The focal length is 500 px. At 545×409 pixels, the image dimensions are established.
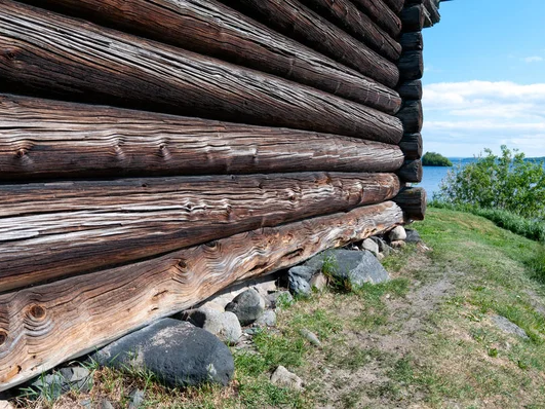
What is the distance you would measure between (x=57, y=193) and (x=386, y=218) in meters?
4.89

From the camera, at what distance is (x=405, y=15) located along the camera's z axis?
7010 millimetres

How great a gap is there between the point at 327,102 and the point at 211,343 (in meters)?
2.72

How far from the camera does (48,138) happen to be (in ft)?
7.51

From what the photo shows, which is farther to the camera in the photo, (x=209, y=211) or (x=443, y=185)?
(x=443, y=185)

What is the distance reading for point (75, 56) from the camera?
2.38 meters

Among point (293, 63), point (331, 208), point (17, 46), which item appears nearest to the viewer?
point (17, 46)

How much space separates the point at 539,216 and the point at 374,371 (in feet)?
52.0

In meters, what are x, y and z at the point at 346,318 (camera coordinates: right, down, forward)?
(0.62, 0.95, 4.21)

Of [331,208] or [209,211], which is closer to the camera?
[209,211]

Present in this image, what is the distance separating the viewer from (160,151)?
2865mm

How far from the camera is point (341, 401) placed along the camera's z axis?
2942mm

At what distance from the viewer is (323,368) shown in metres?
3.29

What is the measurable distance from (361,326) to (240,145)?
1775mm

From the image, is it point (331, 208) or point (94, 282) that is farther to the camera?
point (331, 208)

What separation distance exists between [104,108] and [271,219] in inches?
67.0

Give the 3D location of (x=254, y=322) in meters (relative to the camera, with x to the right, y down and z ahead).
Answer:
(-0.14, 0.88, 3.75)

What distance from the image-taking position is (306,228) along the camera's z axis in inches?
180

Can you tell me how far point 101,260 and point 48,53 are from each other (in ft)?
3.37

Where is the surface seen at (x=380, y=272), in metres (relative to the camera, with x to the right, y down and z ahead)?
(1.16, 0.73, 5.42)

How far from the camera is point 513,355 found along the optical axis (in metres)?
4.08

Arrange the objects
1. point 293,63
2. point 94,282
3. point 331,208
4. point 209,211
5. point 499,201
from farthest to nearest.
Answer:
point 499,201, point 331,208, point 293,63, point 209,211, point 94,282

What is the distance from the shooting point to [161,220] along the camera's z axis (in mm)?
2873
